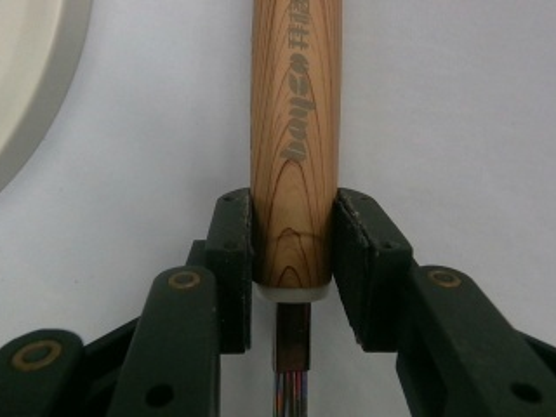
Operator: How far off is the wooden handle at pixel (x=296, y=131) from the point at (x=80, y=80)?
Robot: 0.081 m
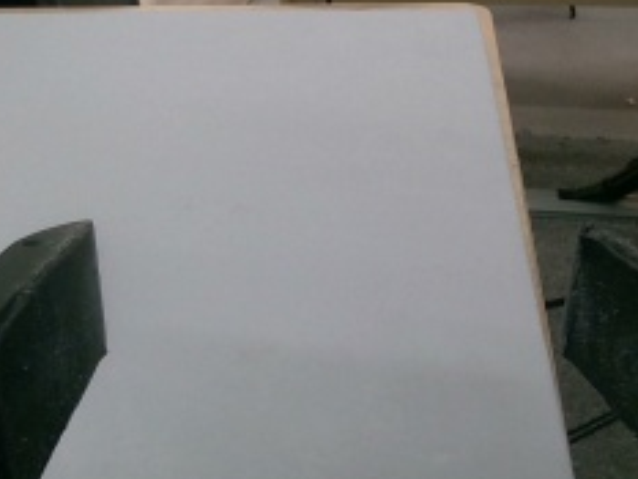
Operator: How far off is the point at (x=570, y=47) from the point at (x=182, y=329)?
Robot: 2.138 m
